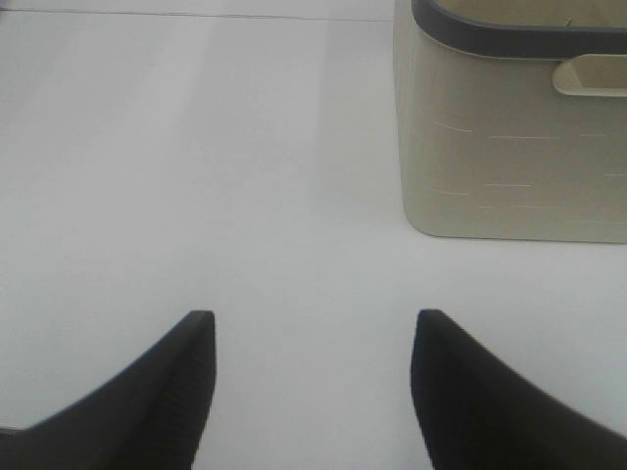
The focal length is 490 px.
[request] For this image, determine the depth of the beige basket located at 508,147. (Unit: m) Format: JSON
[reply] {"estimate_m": 0.337}
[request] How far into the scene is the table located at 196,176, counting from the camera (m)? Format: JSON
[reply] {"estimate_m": 0.491}
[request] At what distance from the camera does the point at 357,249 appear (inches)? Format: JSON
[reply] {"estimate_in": 17.0}
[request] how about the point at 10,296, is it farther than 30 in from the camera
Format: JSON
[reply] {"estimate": false}
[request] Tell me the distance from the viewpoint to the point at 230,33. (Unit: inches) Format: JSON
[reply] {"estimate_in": 26.3}
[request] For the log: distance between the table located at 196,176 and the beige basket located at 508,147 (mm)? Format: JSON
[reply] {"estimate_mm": 294}
